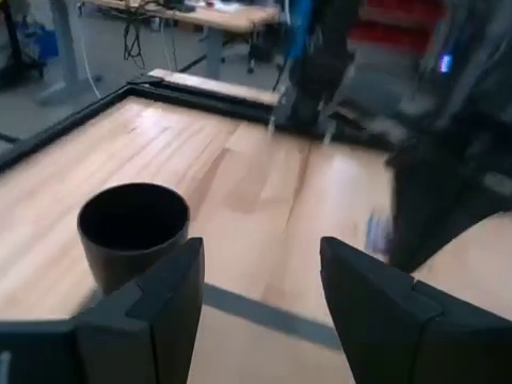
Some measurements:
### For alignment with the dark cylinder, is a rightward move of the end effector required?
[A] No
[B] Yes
[A] No

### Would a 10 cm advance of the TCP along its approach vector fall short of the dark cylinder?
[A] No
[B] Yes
[B] Yes

